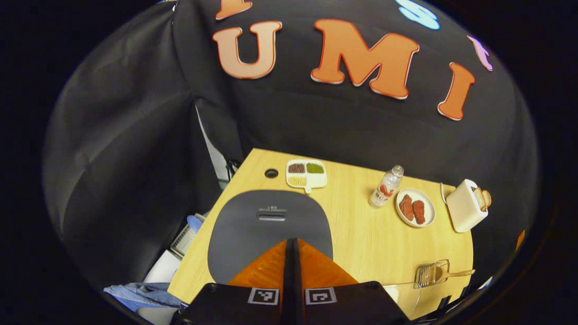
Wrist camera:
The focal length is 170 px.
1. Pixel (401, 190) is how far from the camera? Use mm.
577
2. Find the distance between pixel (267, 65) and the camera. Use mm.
571
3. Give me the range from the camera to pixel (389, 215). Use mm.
512
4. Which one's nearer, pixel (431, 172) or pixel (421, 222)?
pixel (421, 222)
